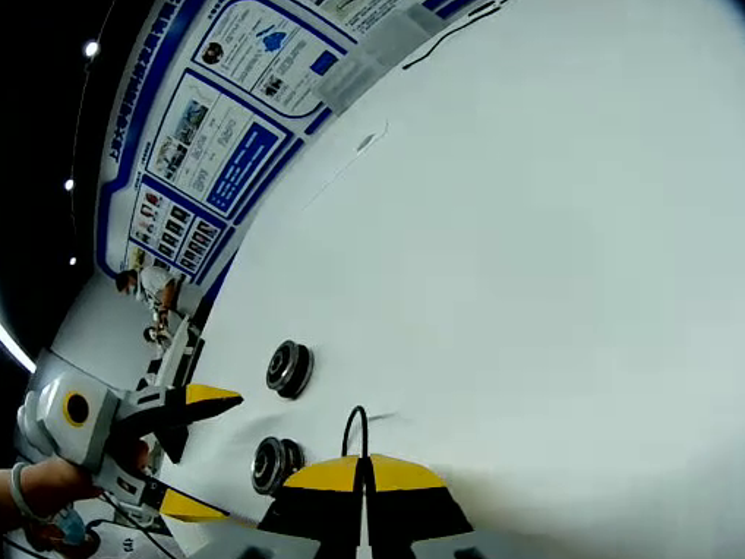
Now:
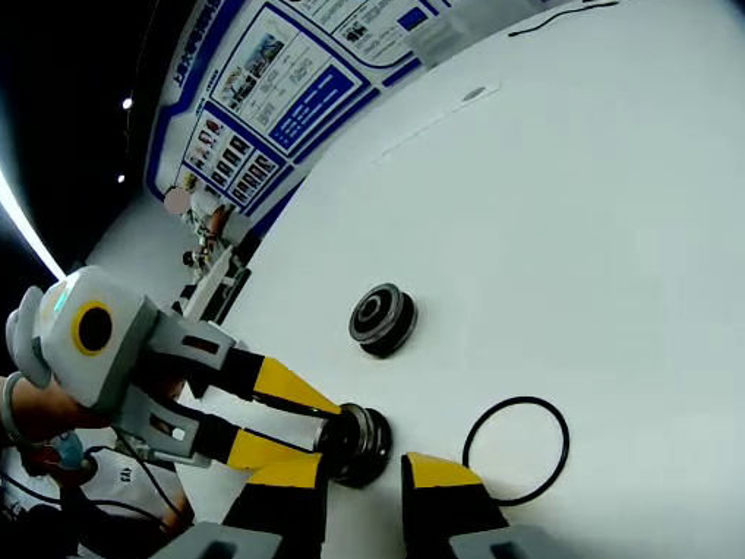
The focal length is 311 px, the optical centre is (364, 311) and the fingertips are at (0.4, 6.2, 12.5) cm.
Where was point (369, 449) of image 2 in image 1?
[282, 472]
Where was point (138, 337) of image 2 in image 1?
[108, 414]
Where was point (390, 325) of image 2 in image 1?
[290, 373]
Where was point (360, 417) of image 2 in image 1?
[276, 448]
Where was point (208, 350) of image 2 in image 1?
[154, 399]
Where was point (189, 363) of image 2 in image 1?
[145, 414]
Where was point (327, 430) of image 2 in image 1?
[256, 460]
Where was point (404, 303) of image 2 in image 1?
[299, 353]
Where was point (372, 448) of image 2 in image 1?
[284, 470]
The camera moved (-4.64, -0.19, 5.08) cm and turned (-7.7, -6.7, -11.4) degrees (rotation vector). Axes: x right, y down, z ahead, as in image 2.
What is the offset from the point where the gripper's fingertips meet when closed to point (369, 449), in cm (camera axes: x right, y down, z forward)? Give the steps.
Match in image 1: (282, 472)
Lens distortion: too large to triangulate
Depth ≈ 13.3 cm
Right of the camera ≈ 0.2 cm
Down from the camera ≈ 6.3 cm
From the fingertips = (right, down, depth) - fingertips = (0.2, 6.3, 13.3) - (0.4, 6.2, 12.5) = (-0.2, 0.1, 0.8) cm
Between the fingers? maybe
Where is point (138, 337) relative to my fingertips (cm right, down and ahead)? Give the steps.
Match in image 1: (108, 414)
Lens distortion: too large to triangulate
Depth ≈ 14.5 cm
Right of the camera ≈ -13.1 cm
Down from the camera ≈ 1.5 cm
From the fingertips = (right, down, depth) - fingertips = (-13.1, 1.5, 14.5) - (0.4, 6.2, 12.5) = (-13.5, -4.7, 2.0) cm
Between the fingers? no
